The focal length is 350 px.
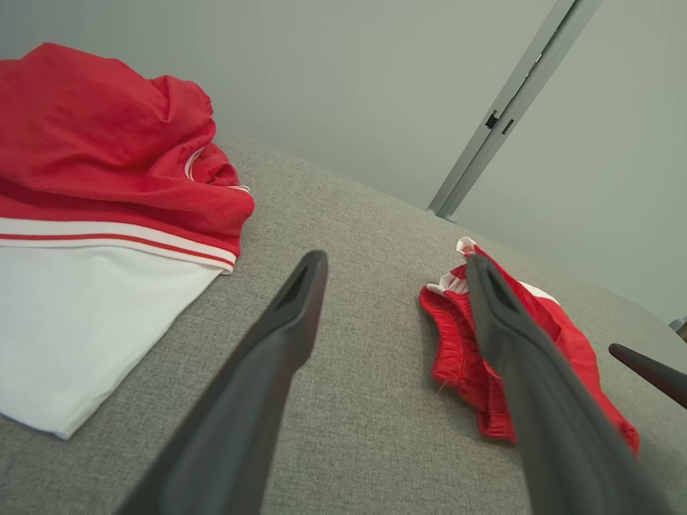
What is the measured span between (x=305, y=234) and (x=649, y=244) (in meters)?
0.926

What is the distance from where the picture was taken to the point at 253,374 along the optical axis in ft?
0.240

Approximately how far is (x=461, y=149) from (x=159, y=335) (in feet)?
2.111

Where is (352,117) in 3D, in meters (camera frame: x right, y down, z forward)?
(0.016, -0.252, 0.625)

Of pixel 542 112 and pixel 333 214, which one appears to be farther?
pixel 542 112

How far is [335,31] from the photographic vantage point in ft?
1.718

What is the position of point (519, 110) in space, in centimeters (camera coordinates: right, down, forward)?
(33.5, -28.3, 62.5)

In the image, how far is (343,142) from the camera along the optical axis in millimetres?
657

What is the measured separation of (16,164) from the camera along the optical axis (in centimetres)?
19.7

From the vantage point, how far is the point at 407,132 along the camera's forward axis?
653mm

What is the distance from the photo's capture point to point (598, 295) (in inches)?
18.75

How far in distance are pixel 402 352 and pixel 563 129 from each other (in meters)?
0.644

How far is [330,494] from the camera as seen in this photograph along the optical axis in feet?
0.548

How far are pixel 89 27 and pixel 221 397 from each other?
0.633m

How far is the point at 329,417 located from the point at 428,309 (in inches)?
4.47

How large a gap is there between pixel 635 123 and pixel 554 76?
20.8 centimetres

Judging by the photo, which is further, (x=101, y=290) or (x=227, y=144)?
(x=227, y=144)

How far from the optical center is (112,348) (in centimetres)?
17.2

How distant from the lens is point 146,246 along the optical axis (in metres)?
0.211

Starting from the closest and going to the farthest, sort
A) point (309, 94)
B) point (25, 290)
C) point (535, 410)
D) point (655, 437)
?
point (535, 410), point (25, 290), point (655, 437), point (309, 94)

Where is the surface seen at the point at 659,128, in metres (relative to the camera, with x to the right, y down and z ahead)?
(0.633, -0.261, 0.610)

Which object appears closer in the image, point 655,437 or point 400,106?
point 655,437

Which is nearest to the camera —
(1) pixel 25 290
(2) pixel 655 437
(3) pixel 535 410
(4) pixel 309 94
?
(3) pixel 535 410
